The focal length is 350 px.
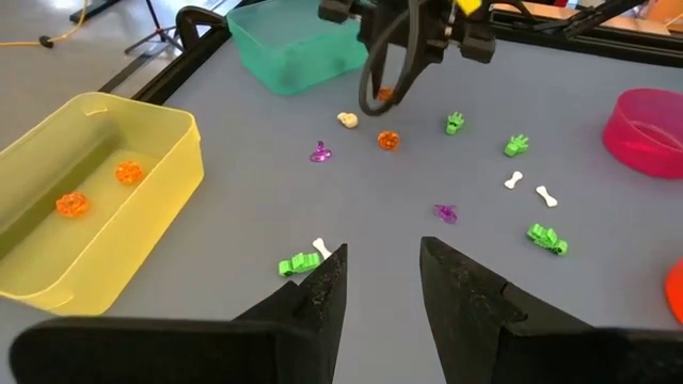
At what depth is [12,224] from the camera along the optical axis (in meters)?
0.288

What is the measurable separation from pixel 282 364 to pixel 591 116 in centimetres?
53.6

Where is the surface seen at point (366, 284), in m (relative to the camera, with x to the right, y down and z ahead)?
(0.018, 0.074, 0.289)

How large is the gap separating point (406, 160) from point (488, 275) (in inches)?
12.26

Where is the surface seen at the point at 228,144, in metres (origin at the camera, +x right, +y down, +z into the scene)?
(-0.130, -0.057, 0.387)

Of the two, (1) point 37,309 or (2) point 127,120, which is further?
(2) point 127,120

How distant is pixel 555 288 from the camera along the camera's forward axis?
293mm

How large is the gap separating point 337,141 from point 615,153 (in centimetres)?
32.3

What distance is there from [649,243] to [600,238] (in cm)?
4.6

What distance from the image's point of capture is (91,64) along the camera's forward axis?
1.988 metres

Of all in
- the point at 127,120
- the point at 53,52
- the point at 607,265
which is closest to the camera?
the point at 607,265

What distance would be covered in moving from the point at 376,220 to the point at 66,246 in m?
0.274

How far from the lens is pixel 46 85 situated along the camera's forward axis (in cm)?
183.7

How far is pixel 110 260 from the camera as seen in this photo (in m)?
0.249

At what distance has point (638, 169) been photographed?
38.4 cm

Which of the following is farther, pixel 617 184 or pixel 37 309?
pixel 617 184

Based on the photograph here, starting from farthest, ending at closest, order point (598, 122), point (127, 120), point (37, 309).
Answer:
point (598, 122) → point (127, 120) → point (37, 309)

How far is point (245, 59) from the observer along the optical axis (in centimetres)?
46.2

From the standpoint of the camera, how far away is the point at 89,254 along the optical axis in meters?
0.225

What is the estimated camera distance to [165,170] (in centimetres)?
28.2

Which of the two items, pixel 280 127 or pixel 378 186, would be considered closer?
pixel 378 186

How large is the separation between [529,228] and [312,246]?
20.3cm

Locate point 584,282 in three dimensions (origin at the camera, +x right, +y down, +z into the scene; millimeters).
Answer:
(209, 75, 298)
